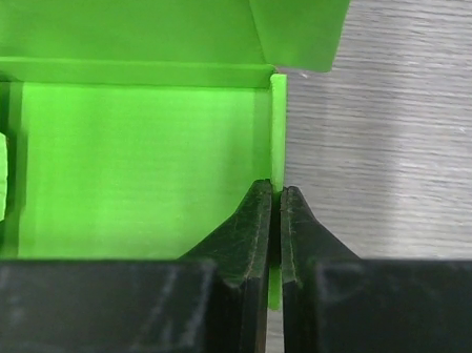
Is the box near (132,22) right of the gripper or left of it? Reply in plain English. It's left for the box near (132,22).
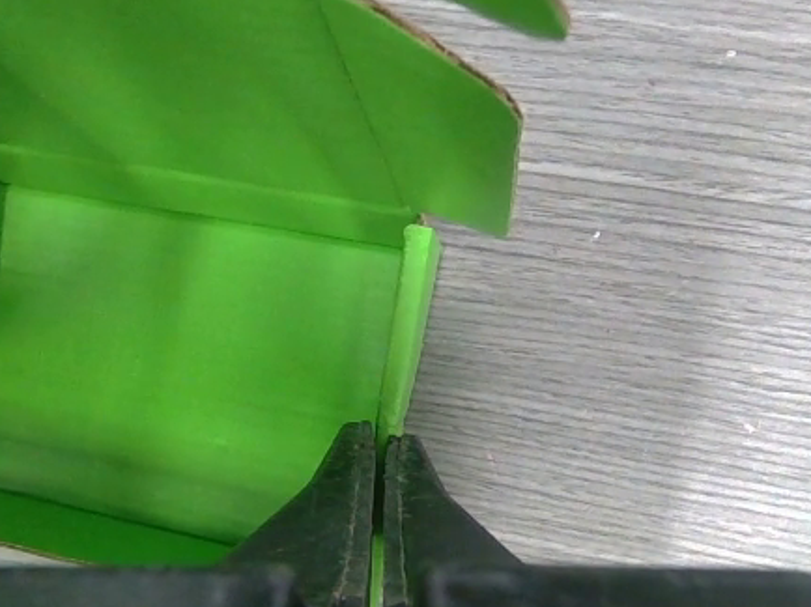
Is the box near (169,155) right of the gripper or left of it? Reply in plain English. It's left for the box.
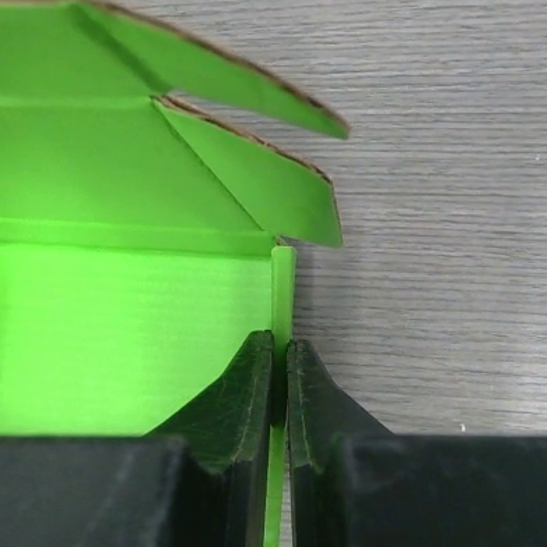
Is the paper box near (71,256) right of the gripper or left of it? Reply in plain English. It's left for the paper box.
